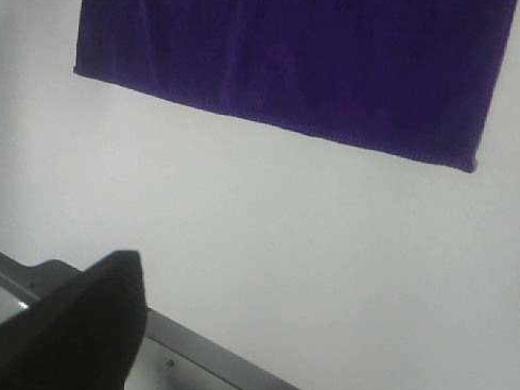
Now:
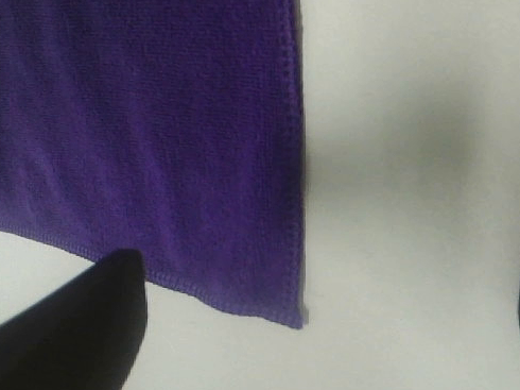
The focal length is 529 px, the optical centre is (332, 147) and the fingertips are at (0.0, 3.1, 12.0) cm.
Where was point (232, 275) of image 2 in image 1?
[432, 137]
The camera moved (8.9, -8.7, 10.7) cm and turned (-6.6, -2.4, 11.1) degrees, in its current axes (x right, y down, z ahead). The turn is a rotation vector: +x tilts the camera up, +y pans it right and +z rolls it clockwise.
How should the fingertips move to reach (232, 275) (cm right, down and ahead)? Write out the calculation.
In image 1: (432, 137)
Lens distortion: small
Corrected for the turn = (432, 137) rotated by (6.6, 2.4, -11.1) degrees = (446, 54)
Disparity in y = 54 - 275 = -221 px
Pixels from centre = 54 - 147 = -93 px
Depth = (focal length * move down - pixels from centre * move ahead) / disparity = (529 * (-8.7) - (-93) * 10.7) / (-221) = (-4602.3 - (-995.1)) / (-221) = -3607.2 / (-221) = 16.3 cm
Right of the camera = (x - centre x) * depth / focal length = (232 - 332) * 16.3 / 529 = -3.1 cm
Down from the camera = (y - centre y) * depth / focal length = (275 - 147) * 16.3 / 529 = 3.9 cm
Offset = (right, down, depth) - fingertips = (-3.1, 3.9, 16.3) - (0.0, 3.1, 12.0) = (-3.1, 0.8, 4.3) cm
Would the fingertips close on that exact spot? no
